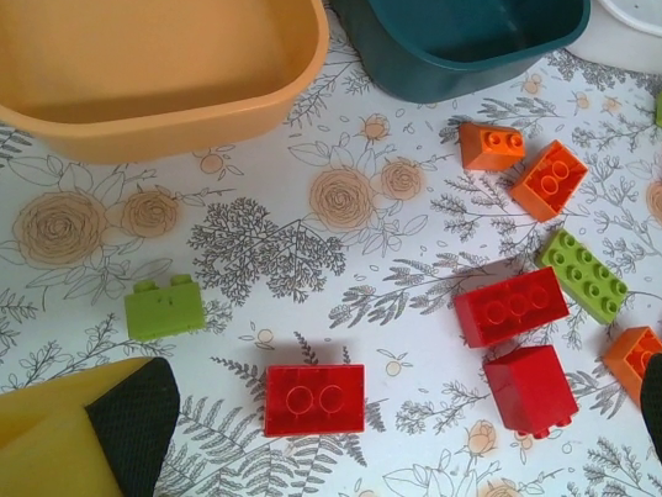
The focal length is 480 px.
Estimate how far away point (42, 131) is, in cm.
19.2
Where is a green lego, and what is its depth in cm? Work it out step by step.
Position in the image: (587, 280)
Opposite edges: (549, 245), (618, 309)
Span in pixels = √((618 - 549)² + (309 - 245)²) = 94 px
Physical span ≈ 6.3 cm
Distance from the camera = focal length · physical span / span in pixels = 480 · 6.3 / 94 = 32.2 cm
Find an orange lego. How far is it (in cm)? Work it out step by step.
Position in the image: (549, 183)
Opposite edges: (532, 167), (568, 198)
Span in pixels = √((568 - 532)² + (198 - 167)²) = 48 px
Physical span ≈ 3.2 cm
Distance from the camera = focal length · physical span / span in pixels = 480 · 3.2 / 48 = 32.0 cm
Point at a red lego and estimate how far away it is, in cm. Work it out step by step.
Position in the image: (311, 398)
Opposite edges: (267, 401), (364, 399)
Span in pixels = √((364 - 267)² + (401 - 399)²) = 97 px
Physical span ≈ 4.7 cm
Distance from the camera = focal length · physical span / span in pixels = 480 · 4.7 / 97 = 23.3 cm
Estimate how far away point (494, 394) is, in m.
0.28
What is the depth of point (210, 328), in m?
0.25
